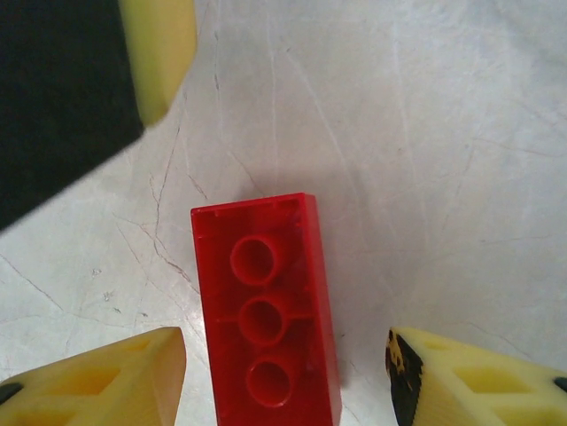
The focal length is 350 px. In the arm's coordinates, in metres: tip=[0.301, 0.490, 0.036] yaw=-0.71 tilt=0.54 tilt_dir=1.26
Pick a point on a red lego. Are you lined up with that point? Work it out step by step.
Red lego: pixel (266, 311)
Spot straight below the gripper: (284, 345)
Gap right in the picture: about -0.005 m
Gap up in the picture: about 0.009 m
Picture right, in the arm's axes = (cos(yaw), sin(yaw)) = (cos(-0.71), sin(-0.71)) = (0.758, -0.652)
Picture up, in the arm's axes = (-sin(yaw), cos(yaw)) = (0.652, 0.758)
Move = gap right * picture right + gap up * picture up = -0.005 * (0.758, -0.652) + 0.009 * (0.652, 0.758) = (0.002, 0.010) m
New position = tip + move = (0.301, 0.490) + (0.002, 0.010) = (0.303, 0.500) m
Distance to move = sqrt(0.002^2 + 0.010^2) = 0.010 m
Lined up (within 0.02 m)? 0.010 < 0.02, so yes
